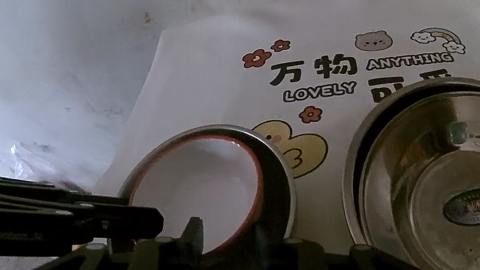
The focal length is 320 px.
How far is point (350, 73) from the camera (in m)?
0.265
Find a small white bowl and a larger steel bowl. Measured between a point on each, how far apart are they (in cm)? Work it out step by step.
Small white bowl: pixel (208, 177), depth: about 18.6 cm
Larger steel bowl: pixel (453, 179), depth: about 16.7 cm
Difference in the image plane: about 15.9 cm
Depth difference = 18.6 - 16.7 = 1.9 cm
Distance = sqrt(difference in the image plane^2 + depth difference^2) = sqrt(15.9^2 + 1.9^2) = 16.0 cm
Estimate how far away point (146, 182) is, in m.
0.184
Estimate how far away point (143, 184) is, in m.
0.184
